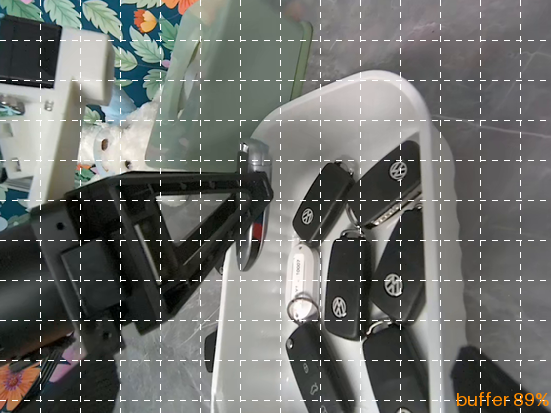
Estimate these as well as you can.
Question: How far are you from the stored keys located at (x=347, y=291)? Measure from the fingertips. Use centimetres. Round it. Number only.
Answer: 15

